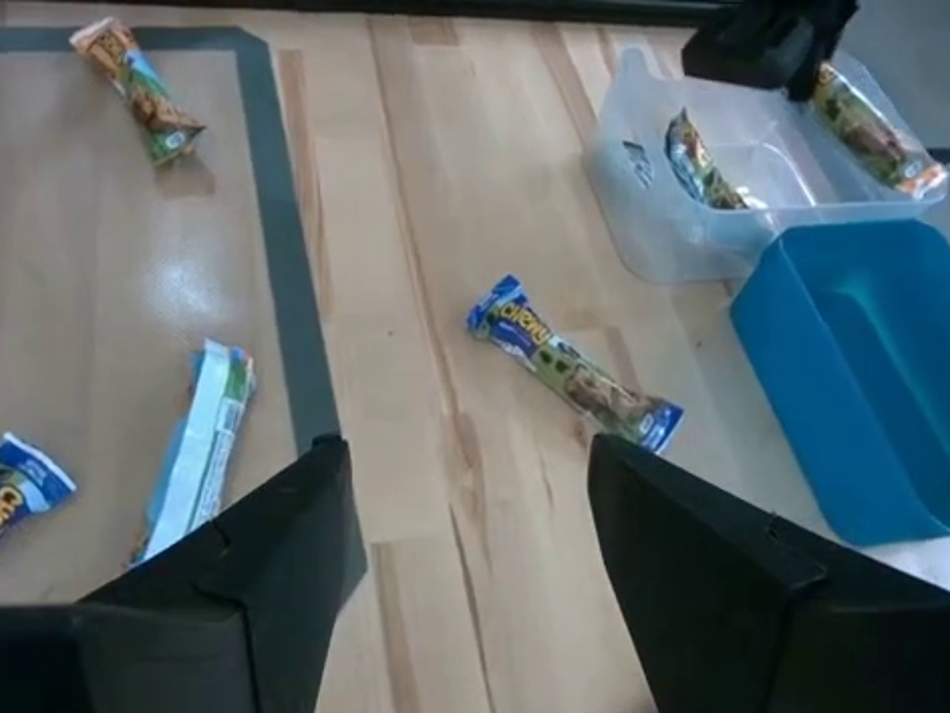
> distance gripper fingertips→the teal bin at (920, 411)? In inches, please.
Around 17.4 in to the teal bin.
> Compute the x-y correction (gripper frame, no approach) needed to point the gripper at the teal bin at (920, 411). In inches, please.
The gripper should go 12.3 in right and 4.9 in down.
